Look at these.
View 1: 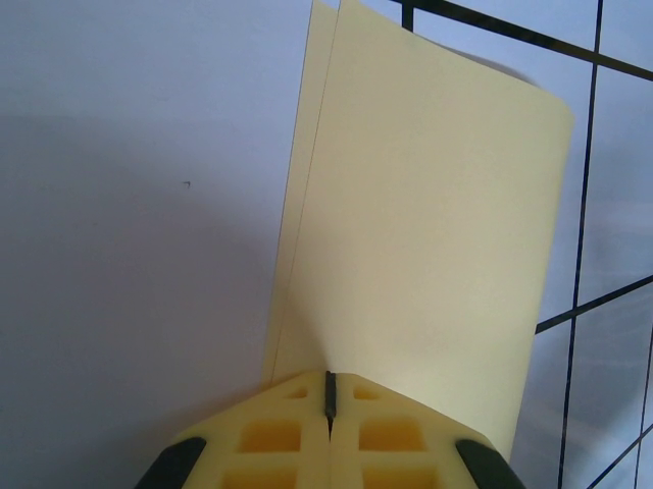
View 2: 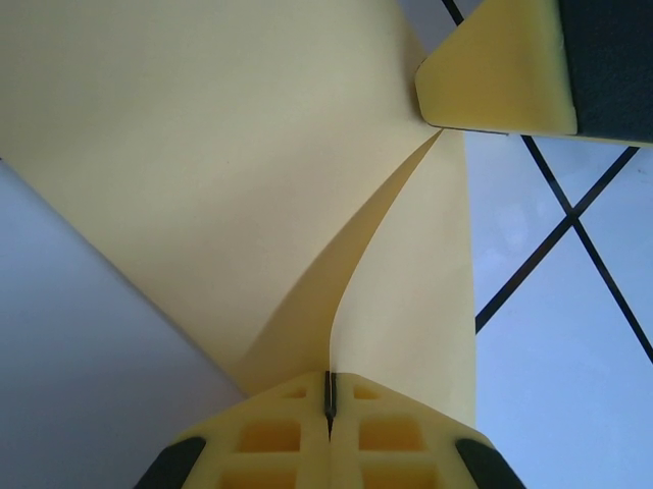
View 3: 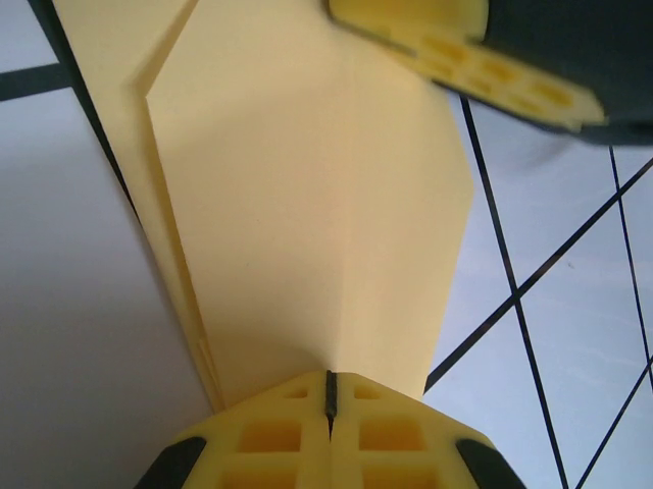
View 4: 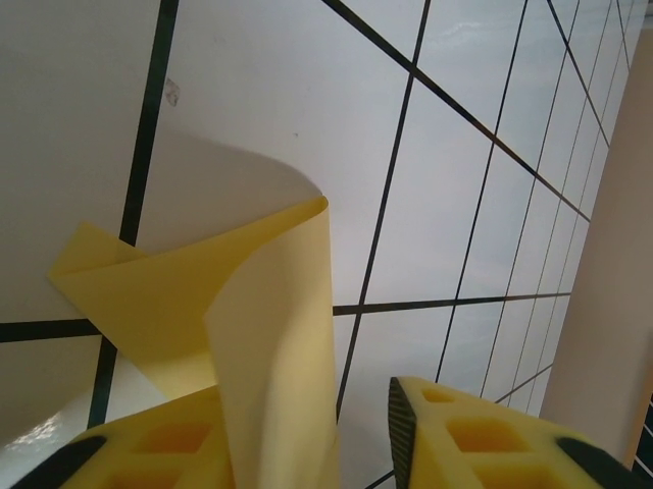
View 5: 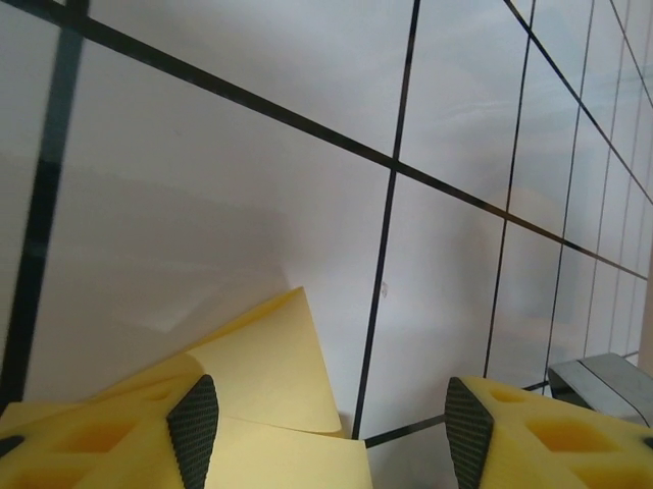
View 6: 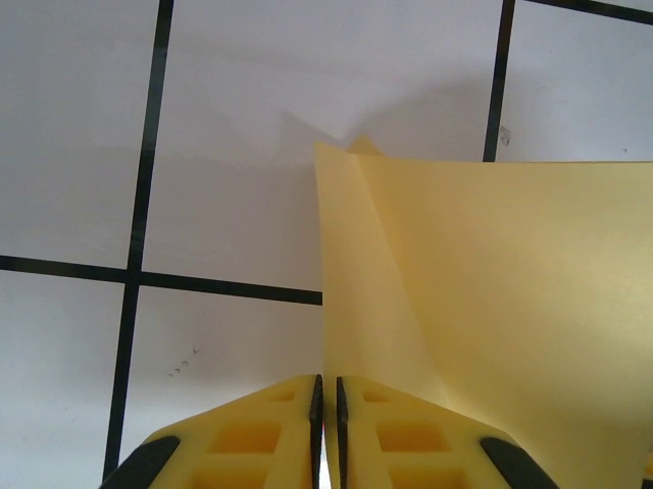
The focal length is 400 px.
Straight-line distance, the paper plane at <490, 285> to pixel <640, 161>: 6 cm.
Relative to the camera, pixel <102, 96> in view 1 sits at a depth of 6 cm.
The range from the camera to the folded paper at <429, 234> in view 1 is 11 cm.
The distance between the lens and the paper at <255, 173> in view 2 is 9 cm.
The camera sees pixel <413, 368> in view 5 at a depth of 16 cm.
